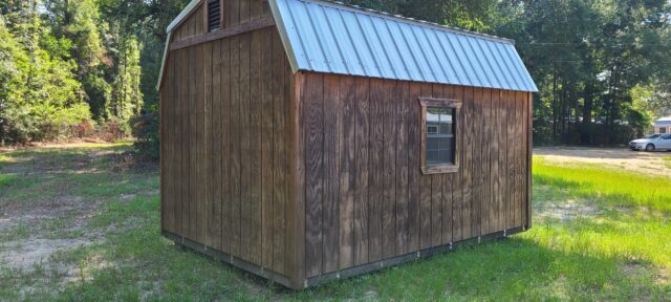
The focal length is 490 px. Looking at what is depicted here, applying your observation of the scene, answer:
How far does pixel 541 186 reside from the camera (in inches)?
482

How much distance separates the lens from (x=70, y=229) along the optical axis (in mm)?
7551

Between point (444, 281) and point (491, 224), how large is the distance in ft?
6.50

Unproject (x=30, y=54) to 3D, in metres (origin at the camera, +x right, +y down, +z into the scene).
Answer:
(-15.13, -4.82, 24.25)

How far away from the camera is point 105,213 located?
8703 millimetres

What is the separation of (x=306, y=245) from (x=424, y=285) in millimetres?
1227

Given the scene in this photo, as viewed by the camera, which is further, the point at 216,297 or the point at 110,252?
the point at 110,252

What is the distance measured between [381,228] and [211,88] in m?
2.42

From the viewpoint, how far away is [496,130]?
646 cm

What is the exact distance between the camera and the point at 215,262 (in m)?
5.52

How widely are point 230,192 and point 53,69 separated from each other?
2545 cm

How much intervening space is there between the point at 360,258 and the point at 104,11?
15.9 meters

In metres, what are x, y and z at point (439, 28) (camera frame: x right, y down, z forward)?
(1.30, -1.52, 6.09)

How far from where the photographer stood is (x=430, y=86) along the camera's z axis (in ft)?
18.1

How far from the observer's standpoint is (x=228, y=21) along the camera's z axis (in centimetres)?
514

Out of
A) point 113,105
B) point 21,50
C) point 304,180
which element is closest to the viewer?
point 304,180

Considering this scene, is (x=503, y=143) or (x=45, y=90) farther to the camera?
(x=45, y=90)

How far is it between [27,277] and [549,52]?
31.6 metres

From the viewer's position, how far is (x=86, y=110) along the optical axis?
2873cm

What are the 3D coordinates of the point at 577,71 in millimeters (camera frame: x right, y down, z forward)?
(14891, -4878, 30078)

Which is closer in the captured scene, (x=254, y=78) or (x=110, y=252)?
(x=254, y=78)

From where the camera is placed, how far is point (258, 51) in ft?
15.6

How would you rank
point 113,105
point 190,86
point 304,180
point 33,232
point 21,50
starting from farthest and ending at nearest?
point 113,105, point 21,50, point 33,232, point 190,86, point 304,180
